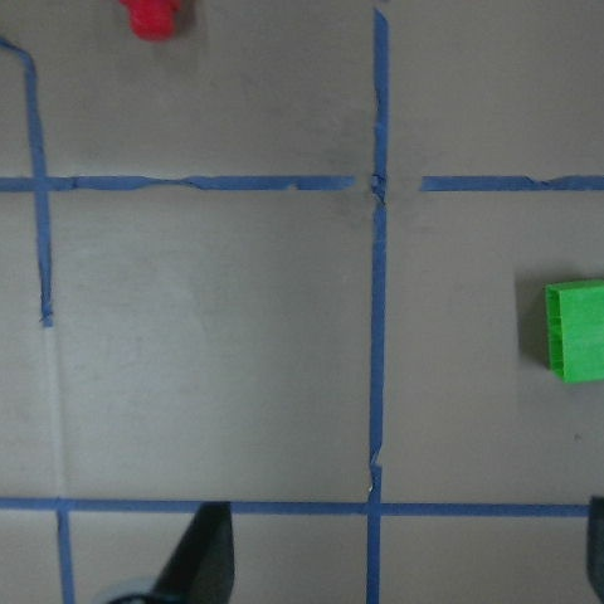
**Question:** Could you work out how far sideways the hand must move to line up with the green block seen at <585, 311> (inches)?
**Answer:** 5.3 right

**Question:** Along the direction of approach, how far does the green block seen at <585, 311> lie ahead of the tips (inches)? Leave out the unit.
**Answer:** 9.2

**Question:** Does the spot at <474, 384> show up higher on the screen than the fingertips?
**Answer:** yes

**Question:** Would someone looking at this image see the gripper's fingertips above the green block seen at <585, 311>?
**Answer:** no

